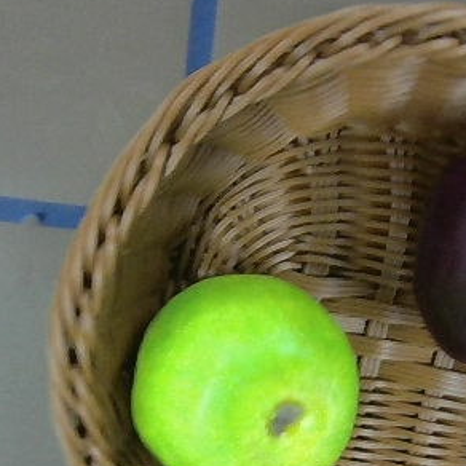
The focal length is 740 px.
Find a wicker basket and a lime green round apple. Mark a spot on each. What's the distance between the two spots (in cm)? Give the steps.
Wicker basket: pixel (291, 161), depth ≈ 29.3 cm
Lime green round apple: pixel (248, 377), depth ≈ 24.7 cm
Gap in the image plane ≈ 8.4 cm
Depth gap = 29.3 - 24.7 = 4.6 cm
Distance = sqrt(gap in the image plane^2 + depth gap^2) = sqrt(8.4^2 + 4.6^2) = 9.6 cm
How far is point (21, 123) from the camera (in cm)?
29.2
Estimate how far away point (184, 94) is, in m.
0.228
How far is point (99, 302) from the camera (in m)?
0.243
